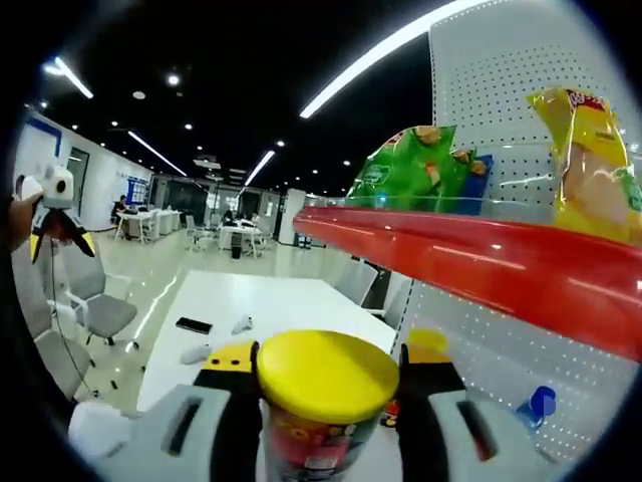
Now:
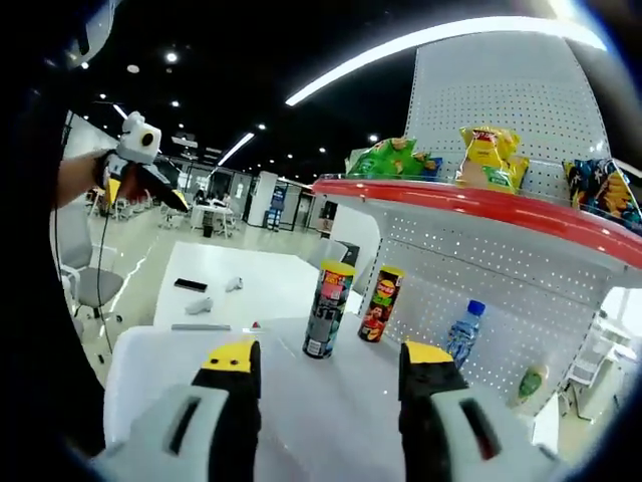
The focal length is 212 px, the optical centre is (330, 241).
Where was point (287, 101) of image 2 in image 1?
[302, 114]
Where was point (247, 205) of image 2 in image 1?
[277, 223]
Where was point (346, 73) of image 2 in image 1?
[356, 76]
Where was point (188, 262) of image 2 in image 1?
[197, 296]
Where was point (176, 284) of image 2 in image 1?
[177, 324]
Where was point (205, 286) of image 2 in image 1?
[209, 327]
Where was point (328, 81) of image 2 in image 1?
[339, 87]
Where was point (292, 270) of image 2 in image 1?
[313, 301]
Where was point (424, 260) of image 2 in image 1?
[474, 316]
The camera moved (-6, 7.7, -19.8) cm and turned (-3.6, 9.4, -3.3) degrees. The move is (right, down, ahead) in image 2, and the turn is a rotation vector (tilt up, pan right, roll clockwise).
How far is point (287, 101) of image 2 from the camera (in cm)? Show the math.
Same point in image 1: (302, 114)
Lens distortion: too large to triangulate
Depth by eye ≈ 227.2 cm
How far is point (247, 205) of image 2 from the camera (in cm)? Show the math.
Same point in image 1: (277, 223)
Lens distortion: small
Without the rotation = (277, 223) rotated by (3.6, -9.4, 3.3) degrees = (239, 204)
Shift in x = 239 − 247 = -8 px, too small to triangulate
Depth by eye ≈ 704.9 cm
